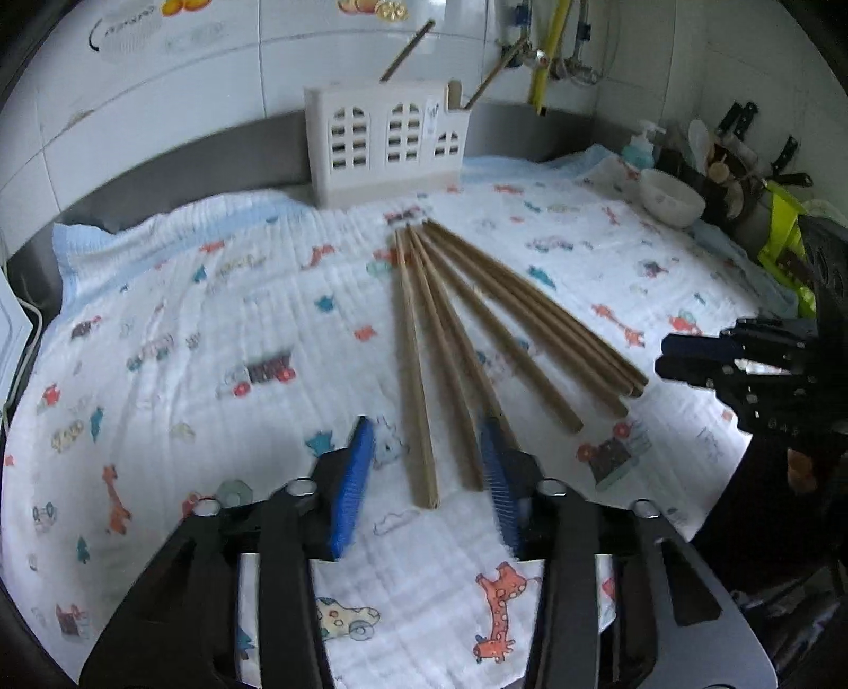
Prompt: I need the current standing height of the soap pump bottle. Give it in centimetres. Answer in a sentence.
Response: As it sits, the soap pump bottle is 14.2 centimetres tall.

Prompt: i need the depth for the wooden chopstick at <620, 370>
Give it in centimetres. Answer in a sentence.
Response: The camera sees the wooden chopstick at <620, 370> at a depth of 19.2 centimetres.

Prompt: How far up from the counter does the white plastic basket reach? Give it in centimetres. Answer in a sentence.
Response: As it sits, the white plastic basket is 13.0 centimetres tall.

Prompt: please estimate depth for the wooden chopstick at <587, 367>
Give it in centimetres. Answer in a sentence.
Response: The scene depth at the wooden chopstick at <587, 367> is 19.6 centimetres.

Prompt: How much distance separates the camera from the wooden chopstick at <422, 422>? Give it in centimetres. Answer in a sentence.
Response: The distance between the lens and the wooden chopstick at <422, 422> is 16.8 centimetres.

